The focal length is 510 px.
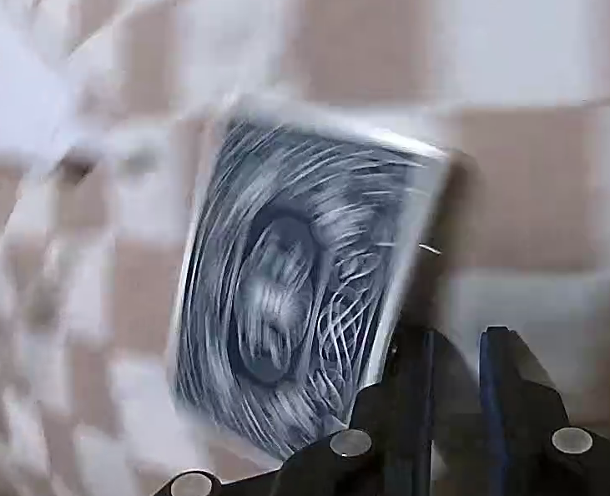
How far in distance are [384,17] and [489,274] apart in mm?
69

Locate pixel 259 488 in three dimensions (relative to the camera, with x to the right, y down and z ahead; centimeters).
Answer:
(-0.9, 3.7, 7.5)

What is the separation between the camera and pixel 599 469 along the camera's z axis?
0.060 metres

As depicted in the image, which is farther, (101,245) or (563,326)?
(101,245)

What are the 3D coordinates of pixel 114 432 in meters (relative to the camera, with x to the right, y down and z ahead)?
(-0.081, 0.072, 0.189)

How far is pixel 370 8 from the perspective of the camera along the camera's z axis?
0.121m

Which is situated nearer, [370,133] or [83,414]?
[370,133]

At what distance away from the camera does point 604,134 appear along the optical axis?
0.095 m

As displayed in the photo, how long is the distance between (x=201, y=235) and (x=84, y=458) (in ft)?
0.465

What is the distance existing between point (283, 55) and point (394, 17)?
0.109ft

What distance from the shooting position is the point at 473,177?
11.1 cm

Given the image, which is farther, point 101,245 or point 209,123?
point 101,245

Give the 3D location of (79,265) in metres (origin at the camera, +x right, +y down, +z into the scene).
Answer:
(-0.091, 0.008, 0.191)

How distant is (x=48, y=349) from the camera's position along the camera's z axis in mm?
209

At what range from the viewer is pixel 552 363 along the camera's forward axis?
105 mm

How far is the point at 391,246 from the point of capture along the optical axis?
0.355ft

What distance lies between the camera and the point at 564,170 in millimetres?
101

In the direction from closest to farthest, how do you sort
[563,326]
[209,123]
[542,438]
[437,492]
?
[542,438] → [563,326] → [437,492] → [209,123]

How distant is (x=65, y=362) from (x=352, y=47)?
0.173 meters

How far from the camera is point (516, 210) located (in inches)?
4.20

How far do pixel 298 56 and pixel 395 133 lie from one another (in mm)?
36

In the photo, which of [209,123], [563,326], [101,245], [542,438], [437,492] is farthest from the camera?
[101,245]
